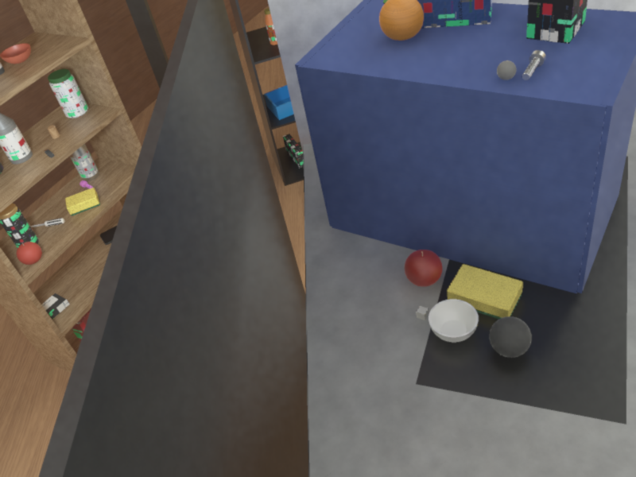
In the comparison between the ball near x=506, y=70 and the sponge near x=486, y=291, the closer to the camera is the ball.
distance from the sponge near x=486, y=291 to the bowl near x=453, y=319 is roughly 7.7 centimetres
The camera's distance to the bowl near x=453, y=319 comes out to 112.0 centimetres.
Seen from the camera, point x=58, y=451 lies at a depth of 48.9 centimetres.
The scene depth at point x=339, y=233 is 134.4 centimetres.
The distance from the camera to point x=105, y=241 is 236.6 centimetres.
